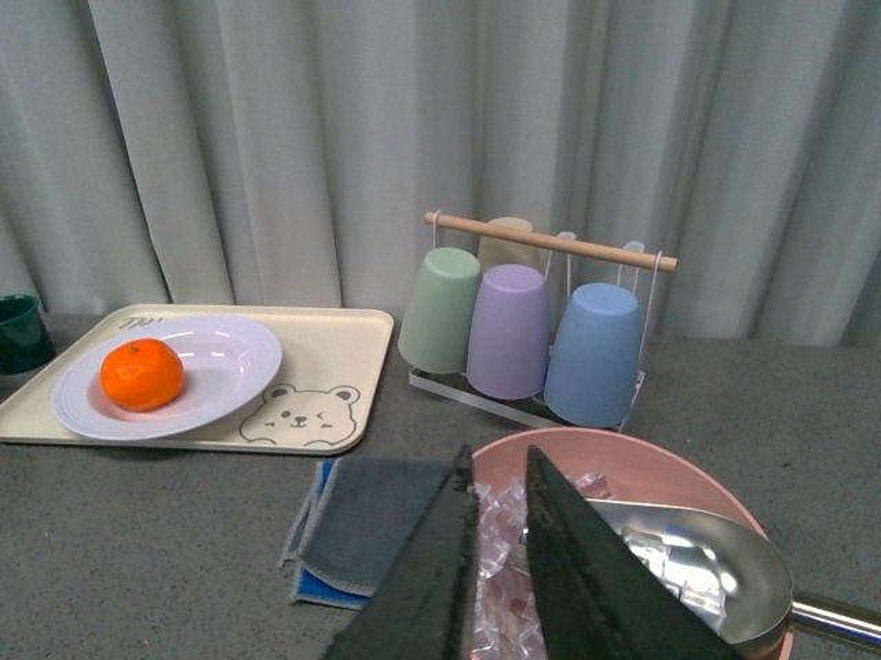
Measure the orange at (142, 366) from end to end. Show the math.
Physical size ≈ 7.4 cm
Opposite edges: (142, 338), (142, 410)
Size in pixels = 410 - 338 = 72 px
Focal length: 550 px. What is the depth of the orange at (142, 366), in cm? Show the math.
Distance from the camera = focal length × physical size / size in pixels = 550 × 7.4 / 72 = 56.5 cm
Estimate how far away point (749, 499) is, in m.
0.47
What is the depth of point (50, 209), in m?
0.69
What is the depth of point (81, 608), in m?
0.38
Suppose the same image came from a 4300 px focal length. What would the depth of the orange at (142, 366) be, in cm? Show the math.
Distance from the camera = focal length × physical size / size in pixels = 4300 × 7.4 / 72 = 441.9 cm
